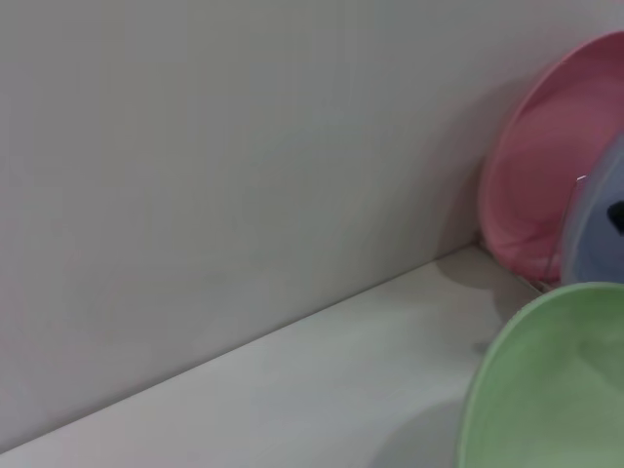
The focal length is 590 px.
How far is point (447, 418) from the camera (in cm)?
40.8
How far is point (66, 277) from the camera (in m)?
0.361
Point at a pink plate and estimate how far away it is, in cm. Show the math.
Position in the image: (562, 127)
Endpoints: (503, 264), (601, 37)
Size in pixels = sqrt((601 - 503)^2 + (264 - 37)^2) = 247 px
Real size ≈ 17.4 cm
Distance from the camera = focal length * real size / size in pixels = 590 * 17.4 / 247 = 41.6 cm
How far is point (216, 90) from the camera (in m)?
0.334
